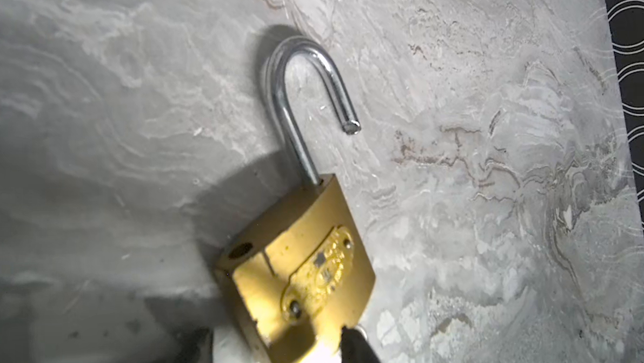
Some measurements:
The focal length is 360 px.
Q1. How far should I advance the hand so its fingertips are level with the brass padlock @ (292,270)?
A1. Around 13 mm forward.

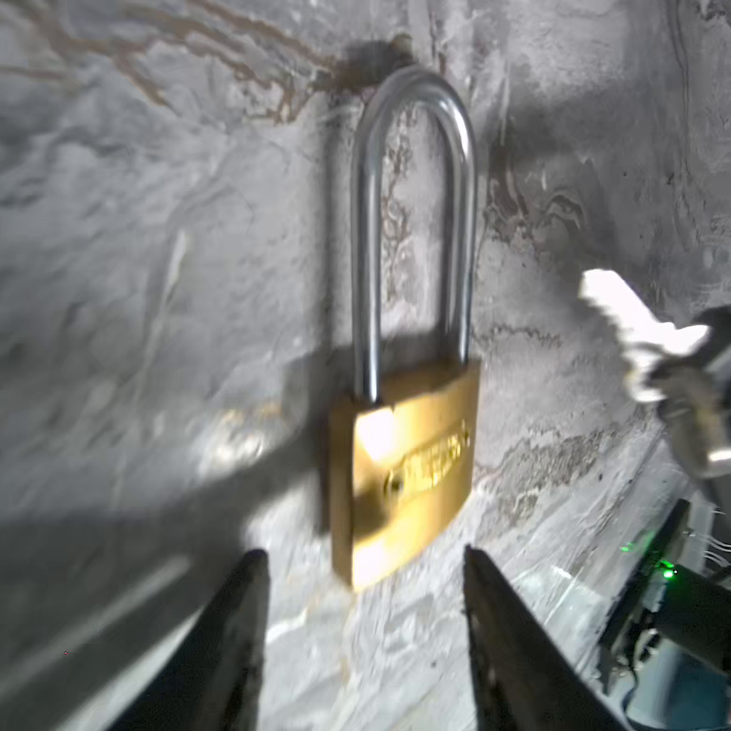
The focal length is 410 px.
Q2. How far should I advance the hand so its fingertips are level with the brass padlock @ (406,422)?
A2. Around 22 mm forward.

